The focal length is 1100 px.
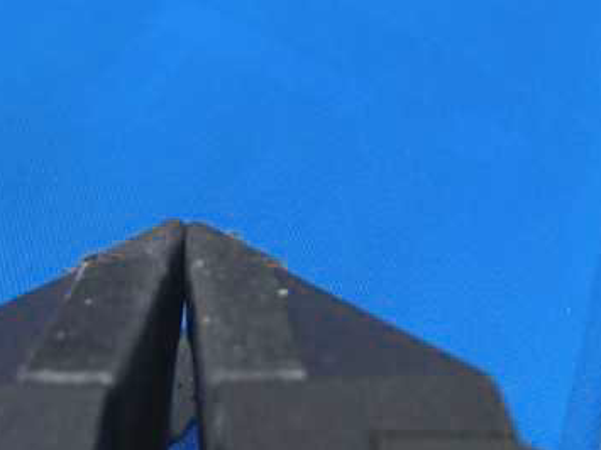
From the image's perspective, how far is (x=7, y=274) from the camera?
0.27 meters

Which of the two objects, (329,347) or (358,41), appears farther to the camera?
(358,41)

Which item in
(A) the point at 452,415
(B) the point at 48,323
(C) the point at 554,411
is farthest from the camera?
(C) the point at 554,411

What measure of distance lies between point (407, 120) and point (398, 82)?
1.5 cm

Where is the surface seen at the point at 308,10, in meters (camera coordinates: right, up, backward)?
(0.003, 0.067, -0.345)

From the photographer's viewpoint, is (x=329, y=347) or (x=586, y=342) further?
(x=586, y=342)

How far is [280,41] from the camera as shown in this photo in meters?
0.34

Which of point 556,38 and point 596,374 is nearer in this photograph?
point 596,374

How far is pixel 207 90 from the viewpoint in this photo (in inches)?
12.60

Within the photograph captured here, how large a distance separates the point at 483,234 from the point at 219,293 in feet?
0.69

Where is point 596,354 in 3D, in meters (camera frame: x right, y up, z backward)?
(0.077, -0.034, -0.296)

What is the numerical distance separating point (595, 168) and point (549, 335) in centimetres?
6.2

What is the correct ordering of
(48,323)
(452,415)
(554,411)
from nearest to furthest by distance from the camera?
(452,415) → (48,323) → (554,411)

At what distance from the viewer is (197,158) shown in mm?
308

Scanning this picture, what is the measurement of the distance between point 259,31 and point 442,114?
61 millimetres

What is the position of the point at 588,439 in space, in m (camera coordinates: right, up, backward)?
(0.070, -0.052, -0.279)

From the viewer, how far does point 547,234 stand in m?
0.32

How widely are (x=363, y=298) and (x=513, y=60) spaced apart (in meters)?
0.10

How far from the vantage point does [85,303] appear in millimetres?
107

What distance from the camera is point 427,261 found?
304mm

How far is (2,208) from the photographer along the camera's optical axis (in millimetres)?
284

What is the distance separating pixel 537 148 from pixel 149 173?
116mm

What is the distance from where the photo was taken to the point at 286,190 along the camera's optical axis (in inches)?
12.12
